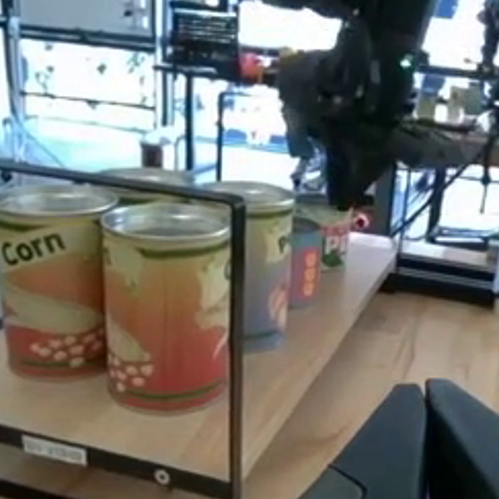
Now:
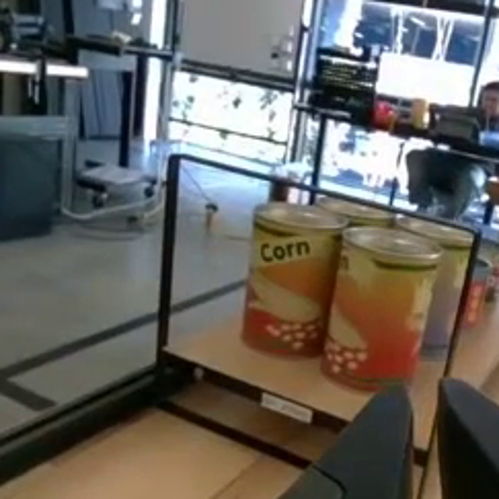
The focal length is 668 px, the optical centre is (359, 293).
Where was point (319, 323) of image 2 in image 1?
[99, 331]
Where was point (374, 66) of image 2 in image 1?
[234, 16]
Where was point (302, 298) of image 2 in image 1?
[69, 305]
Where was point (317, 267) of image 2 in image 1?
[81, 264]
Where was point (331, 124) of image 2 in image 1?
[201, 82]
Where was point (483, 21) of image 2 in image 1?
out of view
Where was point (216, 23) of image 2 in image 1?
out of view
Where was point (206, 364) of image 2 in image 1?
out of view
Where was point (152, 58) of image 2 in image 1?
out of view
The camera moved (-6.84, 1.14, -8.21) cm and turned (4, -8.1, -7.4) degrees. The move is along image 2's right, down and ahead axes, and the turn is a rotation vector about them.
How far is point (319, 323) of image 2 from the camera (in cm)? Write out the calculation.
Same point in image 1: (99, 331)
Lens distortion: small
Without the rotation = (99, 331) rotated by (-4, 8.1, 7.4) degrees = (196, 349)
Parallax in x = 196 - 319 = -123 px
Pixels from centre = 196 - 359 = -163 px
Depth = (focal length * move right - pixels from centre * move ahead) / parallax = (668 * (-6.84) - (-163) * (-8.21)) / (-123) = (-4569.12 - 1338.23) / (-123) = -5907.35 / (-123) = 48.0 cm
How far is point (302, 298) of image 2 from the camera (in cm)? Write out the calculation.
Same point in image 1: (69, 305)
Lens distortion: small
Without the rotation = (69, 305) rotated by (-4, 8.1, 7.4) degrees = (173, 320)
Parallax in x = 173 - 302 = -129 px
Pixels from centre = 173 - 359 = -186 px
Depth = (focal length * move right - pixels from centre * move ahead) / parallax = (668 * (-6.84) - (-186) * (-8.21)) / (-129) = (-4569.12 - 1527.06) / (-129) = -6096.18 / (-129) = 47.3 cm
